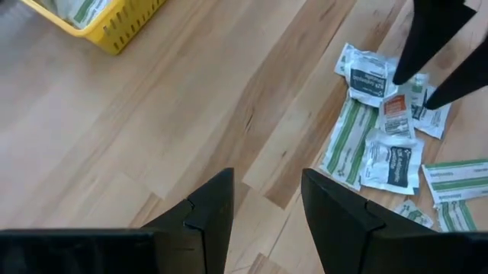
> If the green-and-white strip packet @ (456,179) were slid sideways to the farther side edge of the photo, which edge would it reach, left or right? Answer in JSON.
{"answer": "left"}
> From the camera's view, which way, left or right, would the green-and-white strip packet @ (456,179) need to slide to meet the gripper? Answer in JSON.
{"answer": "left"}
